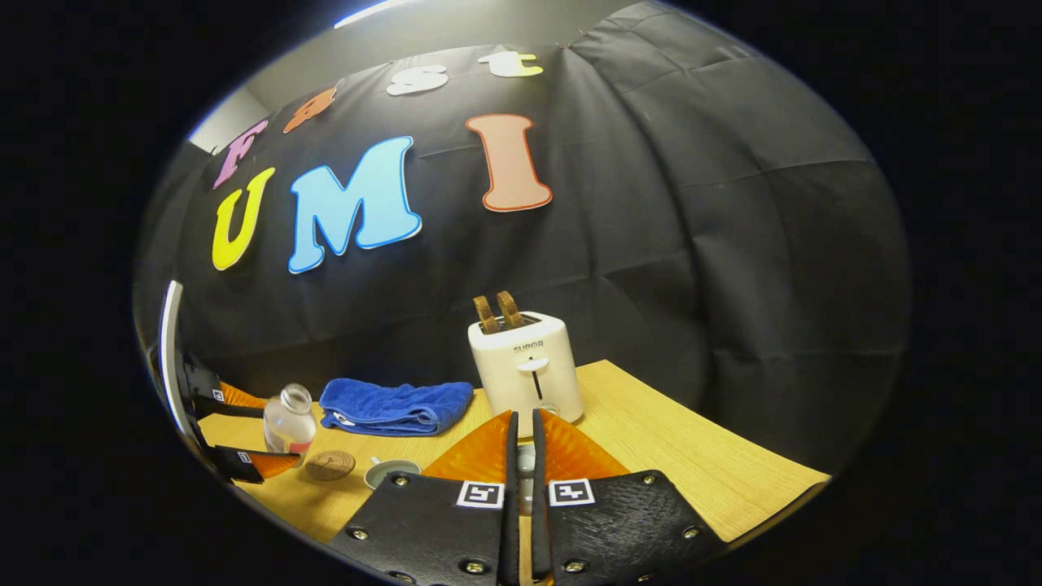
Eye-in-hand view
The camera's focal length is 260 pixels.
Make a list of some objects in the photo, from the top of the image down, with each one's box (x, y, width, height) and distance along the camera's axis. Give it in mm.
- orange letter I: [466, 114, 87, 98], 521 mm
- blue letter M: [288, 136, 134, 138], 450 mm
- white toaster: [468, 311, 115, 127], 276 mm
- blue towel: [318, 378, 155, 58], 399 mm

